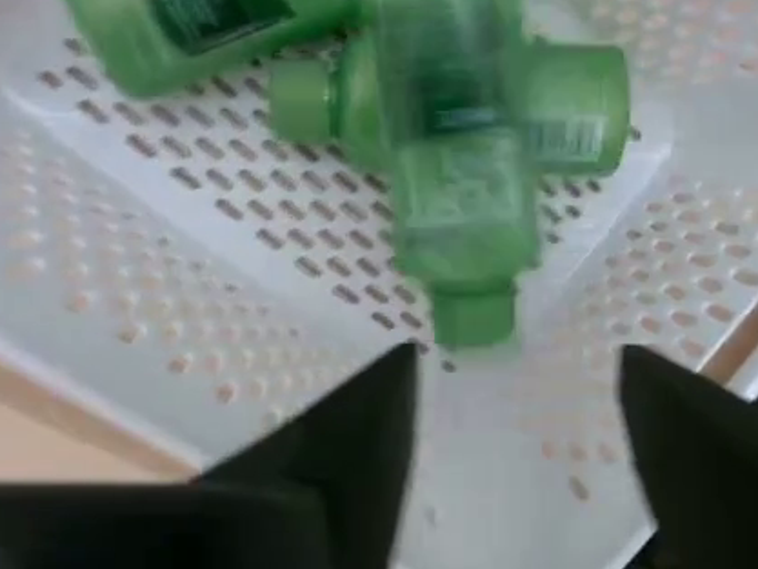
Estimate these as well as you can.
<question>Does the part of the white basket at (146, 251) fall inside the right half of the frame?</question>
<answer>no</answer>
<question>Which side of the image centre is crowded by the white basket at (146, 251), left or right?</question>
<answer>left</answer>
